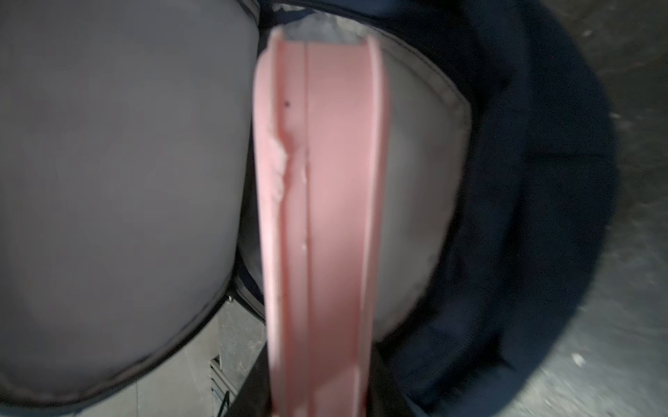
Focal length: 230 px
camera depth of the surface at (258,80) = 5.2 cm.
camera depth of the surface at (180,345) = 18.1 cm.
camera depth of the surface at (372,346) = 8.4 cm.
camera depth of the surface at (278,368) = 6.3 cm.
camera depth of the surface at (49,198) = 11.3 cm.
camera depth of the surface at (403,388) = 6.4 cm.
